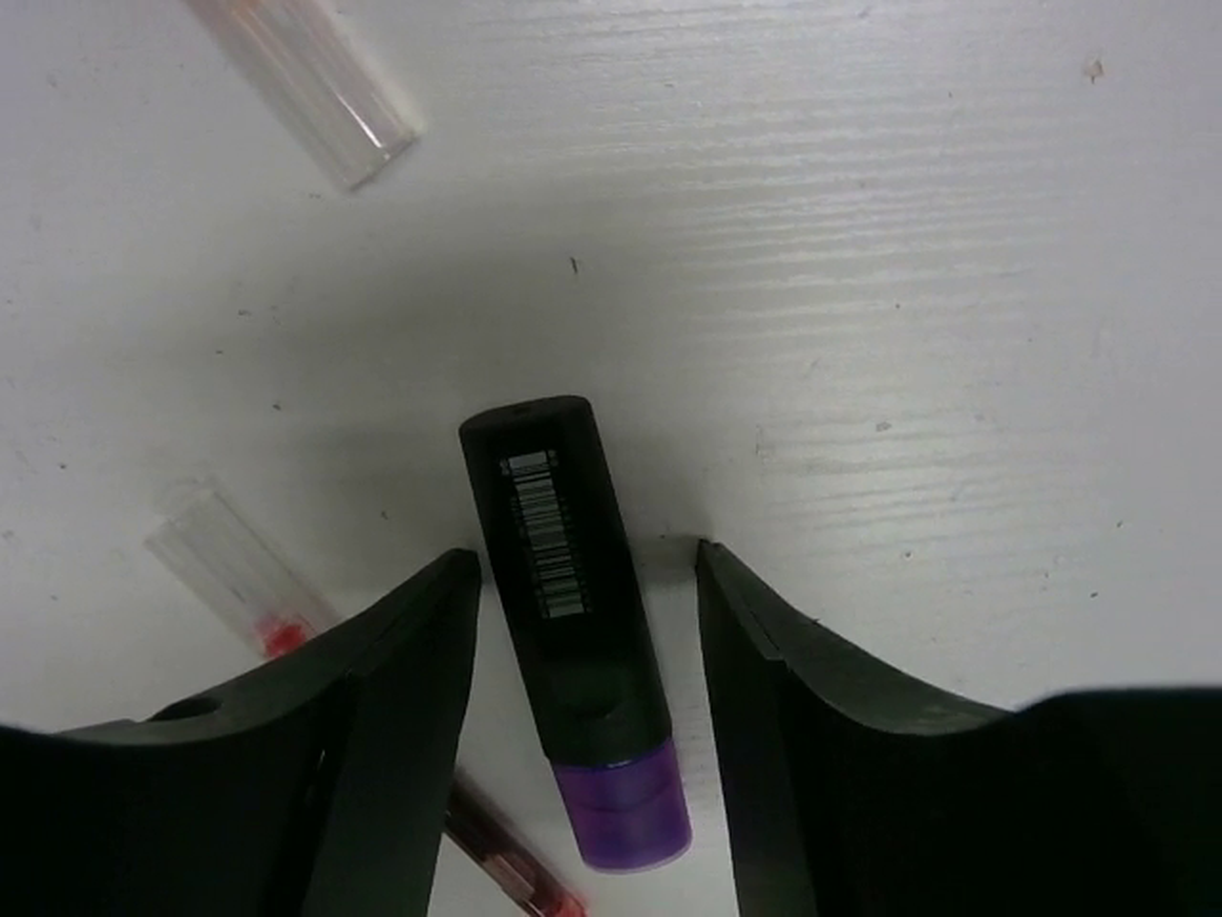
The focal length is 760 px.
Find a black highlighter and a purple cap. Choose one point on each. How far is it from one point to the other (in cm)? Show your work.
Black highlighter: at (537, 463), depth ≈ 12.8 cm
Purple cap: at (625, 807), depth ≈ 14.5 cm
Offset in the image plane ≈ 6.8 cm
Depth offset = 14.5 − 12.8 = 1.7 cm
Total distance = √(offset in the image plane² + depth offset²) = √(6.8² + 1.7²) = 7.0 cm
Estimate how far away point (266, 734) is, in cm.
6.2
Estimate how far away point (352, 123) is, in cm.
11.7
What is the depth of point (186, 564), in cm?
14.9
